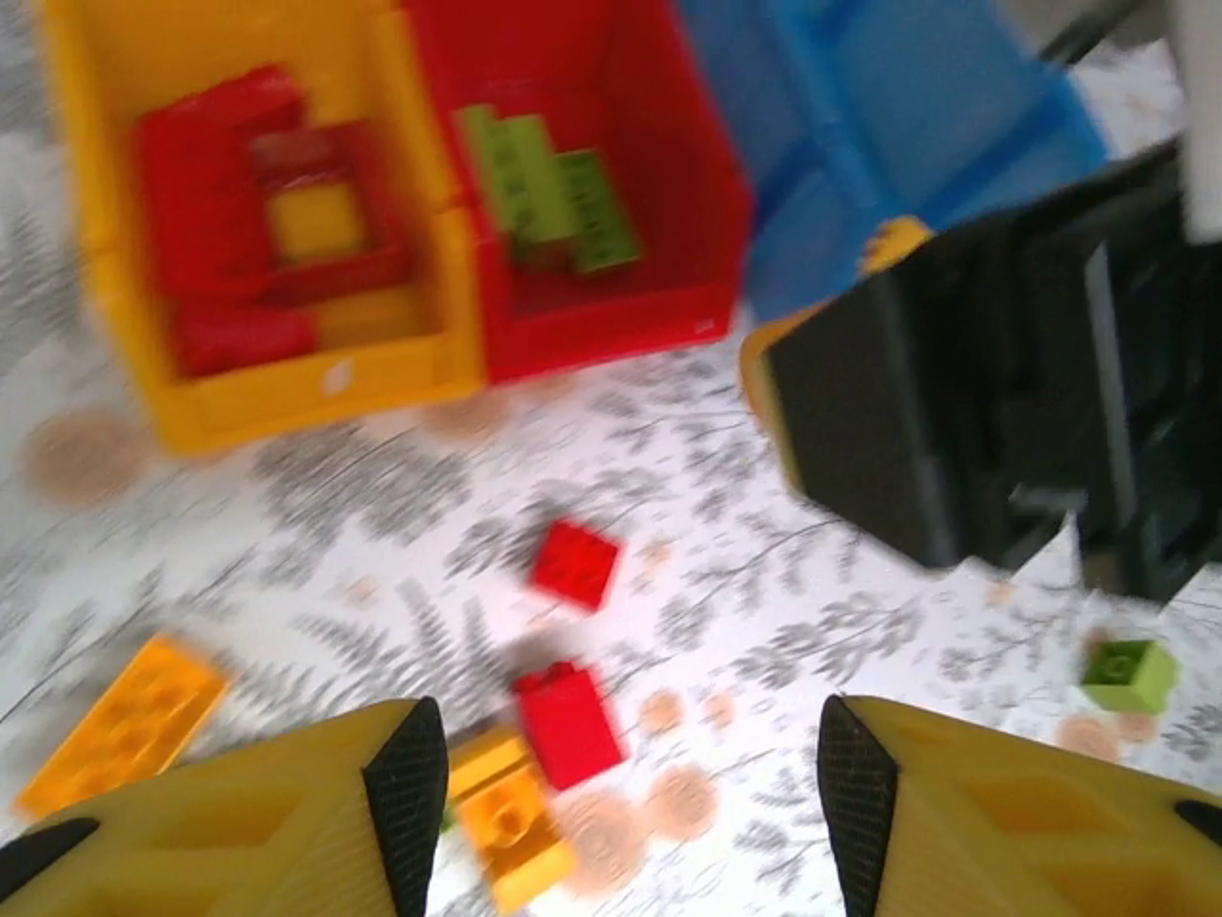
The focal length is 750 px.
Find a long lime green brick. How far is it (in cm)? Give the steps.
Pixel: (1131, 677)
Endpoints: (1127, 712), (1131, 643)
Size in the image = √((1131 - 1127)² + (712 - 643)²) = 69 px
True size ≈ 3.5 cm
Depth = focal length · true size / size in the image = 750 · 3.5 / 69 = 38.0 cm
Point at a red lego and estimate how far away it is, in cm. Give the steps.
Pixel: (562, 707)
Endpoints: (546, 671), (587, 778)
Size in the image = √((587 - 546)² + (778 - 671)²) = 115 px
True size ≈ 4.2 cm
Depth = focal length · true size / size in the image = 750 · 4.2 / 115 = 27.4 cm
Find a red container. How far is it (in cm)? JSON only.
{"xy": [604, 67], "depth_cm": 37.7}
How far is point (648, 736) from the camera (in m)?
0.32
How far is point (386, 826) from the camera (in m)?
0.07
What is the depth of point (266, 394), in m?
0.27
